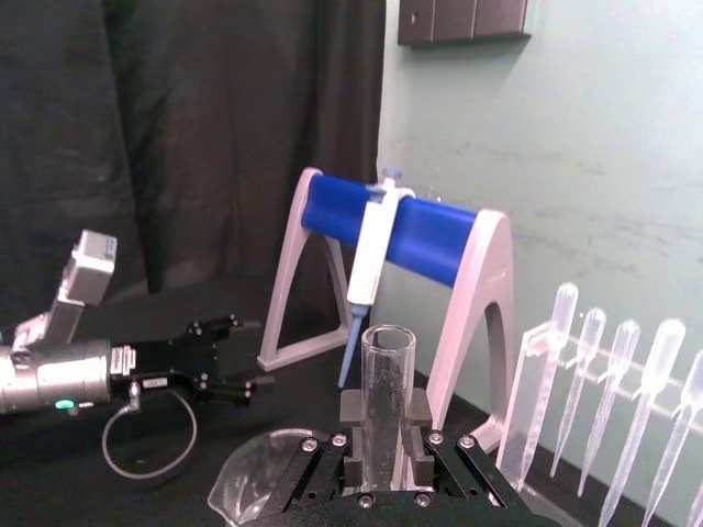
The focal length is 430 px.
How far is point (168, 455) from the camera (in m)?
0.459
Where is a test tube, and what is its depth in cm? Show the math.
Pixel: (389, 345)
Opposite edges: (363, 408), (408, 408)
Span in the image = 408 − 363 = 45 px
True span ≈ 1.5 cm
Depth = focal length × true span / span in the image = 430 × 1.5 / 45 = 14.3 cm
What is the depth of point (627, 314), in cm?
67.7
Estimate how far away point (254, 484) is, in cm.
32.0
